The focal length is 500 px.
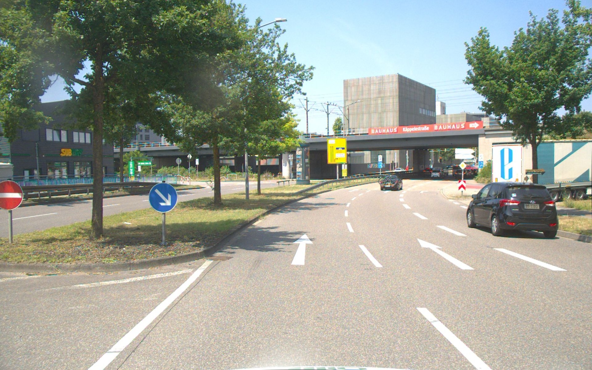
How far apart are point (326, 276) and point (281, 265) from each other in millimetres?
1229

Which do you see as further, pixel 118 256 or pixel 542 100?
pixel 542 100

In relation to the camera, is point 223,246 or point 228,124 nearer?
point 223,246

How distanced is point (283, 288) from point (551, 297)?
12.3ft

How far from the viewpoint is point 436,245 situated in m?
12.3

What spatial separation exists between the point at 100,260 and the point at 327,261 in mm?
4121

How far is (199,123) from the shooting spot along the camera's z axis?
19.3m

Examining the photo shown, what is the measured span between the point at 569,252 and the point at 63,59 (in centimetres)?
1130

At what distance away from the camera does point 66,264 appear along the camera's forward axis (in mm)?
8337

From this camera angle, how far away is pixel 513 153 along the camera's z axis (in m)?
32.5

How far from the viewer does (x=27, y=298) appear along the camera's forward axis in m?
6.34

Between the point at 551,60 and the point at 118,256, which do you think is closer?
the point at 118,256

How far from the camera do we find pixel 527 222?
1389cm

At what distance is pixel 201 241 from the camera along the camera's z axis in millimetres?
10978

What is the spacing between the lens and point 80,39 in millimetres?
8658

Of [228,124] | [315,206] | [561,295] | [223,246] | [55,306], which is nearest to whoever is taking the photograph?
[55,306]

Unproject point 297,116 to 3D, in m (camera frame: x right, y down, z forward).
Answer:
(-0.25, -4.55, 36.01)

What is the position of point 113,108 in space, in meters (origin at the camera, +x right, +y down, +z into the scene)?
(-4.94, -1.85, 13.13)

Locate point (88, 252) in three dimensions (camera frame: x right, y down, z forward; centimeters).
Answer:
(-397, 127, 931)

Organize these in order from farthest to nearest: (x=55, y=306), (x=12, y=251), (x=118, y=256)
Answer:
(x=12, y=251)
(x=118, y=256)
(x=55, y=306)

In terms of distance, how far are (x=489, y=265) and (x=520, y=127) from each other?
671 inches

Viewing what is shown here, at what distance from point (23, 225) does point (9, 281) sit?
934cm

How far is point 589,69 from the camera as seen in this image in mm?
19755
